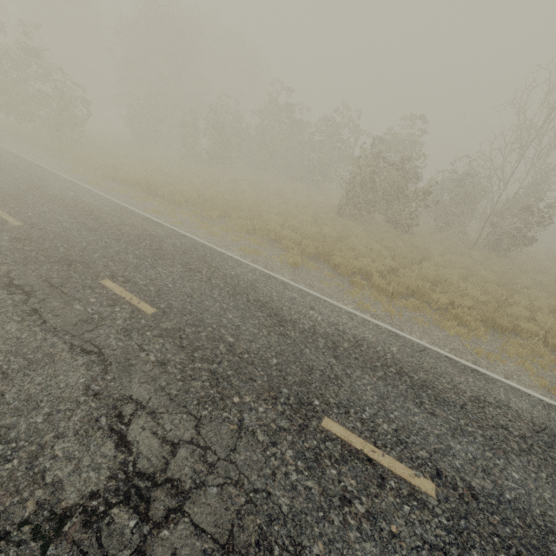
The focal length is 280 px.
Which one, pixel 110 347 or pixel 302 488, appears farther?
pixel 110 347

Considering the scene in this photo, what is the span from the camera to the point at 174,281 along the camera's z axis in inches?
247

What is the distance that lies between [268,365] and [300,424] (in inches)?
43.3

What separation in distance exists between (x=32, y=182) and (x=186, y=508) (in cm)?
1240

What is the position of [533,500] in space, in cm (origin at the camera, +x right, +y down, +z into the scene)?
(328, 286, 356)

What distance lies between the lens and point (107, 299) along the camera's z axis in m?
5.21

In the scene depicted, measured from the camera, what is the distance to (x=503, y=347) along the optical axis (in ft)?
24.6

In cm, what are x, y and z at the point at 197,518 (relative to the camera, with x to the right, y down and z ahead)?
(-78, 232, 269)

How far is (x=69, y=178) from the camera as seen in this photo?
11.9 meters

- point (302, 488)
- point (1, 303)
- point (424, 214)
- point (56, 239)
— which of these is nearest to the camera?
point (302, 488)

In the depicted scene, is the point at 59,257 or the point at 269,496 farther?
the point at 59,257

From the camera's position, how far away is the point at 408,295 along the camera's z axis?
30.2 feet

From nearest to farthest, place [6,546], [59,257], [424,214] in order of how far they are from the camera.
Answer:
[6,546] → [59,257] → [424,214]

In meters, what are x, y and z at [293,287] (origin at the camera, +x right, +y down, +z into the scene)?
(0.41, 0.25, 7.55)

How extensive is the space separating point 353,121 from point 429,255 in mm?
14346

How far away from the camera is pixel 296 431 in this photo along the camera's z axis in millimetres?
3686

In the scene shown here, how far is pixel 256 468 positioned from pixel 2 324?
4.31 m

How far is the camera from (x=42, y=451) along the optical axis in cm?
291

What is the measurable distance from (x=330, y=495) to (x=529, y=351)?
7.64 meters

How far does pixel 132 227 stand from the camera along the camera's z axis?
8578 millimetres

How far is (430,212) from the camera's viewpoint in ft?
79.3

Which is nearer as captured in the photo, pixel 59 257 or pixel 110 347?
pixel 110 347
